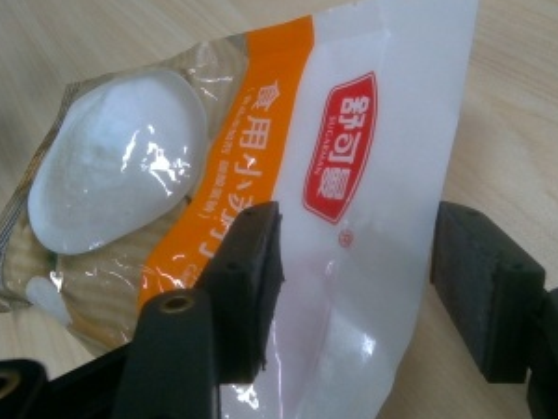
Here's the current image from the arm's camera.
what depth is the bag at pixel (x=235, y=168) at
Use metres. Roughly is fine. Reply in plain English.
Its depth is about 0.15 meters.
Which is the far one, the point at (x=343, y=384) or the point at (x=131, y=84)? Reply in plain English.
The point at (x=131, y=84), I'd say.
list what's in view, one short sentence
A printed plastic packet and black gripper fingers over a light wood-look surface.
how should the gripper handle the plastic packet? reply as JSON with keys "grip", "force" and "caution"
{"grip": "pinch across the body of the packet", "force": "gentle to moderate", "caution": "the film is thin and slippery, so avoid tearing it or letting it slide"}
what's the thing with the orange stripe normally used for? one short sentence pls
It's a packet for storing and selling a food product, likely a powder used in cooking or baking.
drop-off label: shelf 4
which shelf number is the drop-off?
Shelf 4
Distance of the point at (x=134, y=248) from camera < 0.23 meters?
yes
I need to know if the point at (x=352, y=36) is closer than 0.07 meters to the camera.
no
